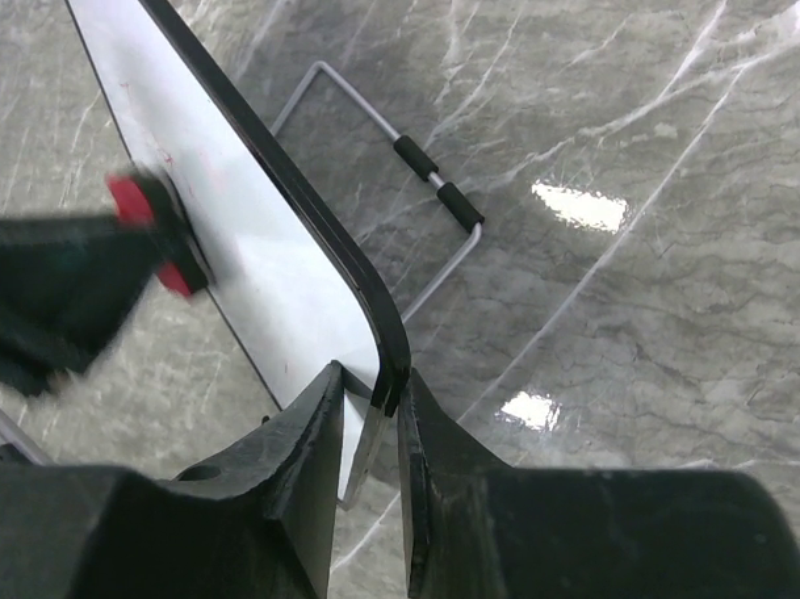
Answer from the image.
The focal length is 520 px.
### how far is the hand from the whiteboard near x=167, y=121 at the finger tips
That's about 118 mm.

